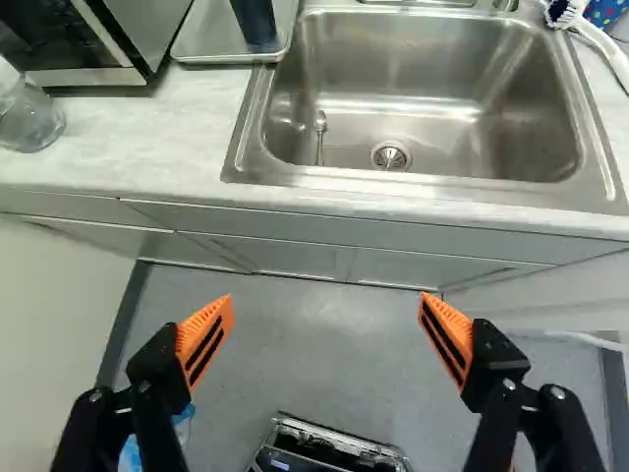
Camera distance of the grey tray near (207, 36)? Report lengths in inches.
19.0 inches

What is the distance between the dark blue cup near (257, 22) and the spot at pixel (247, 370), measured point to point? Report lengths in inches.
47.5 inches

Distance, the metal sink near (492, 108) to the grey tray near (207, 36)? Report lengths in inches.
28.0 inches

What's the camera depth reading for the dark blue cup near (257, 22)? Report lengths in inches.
17.4 inches

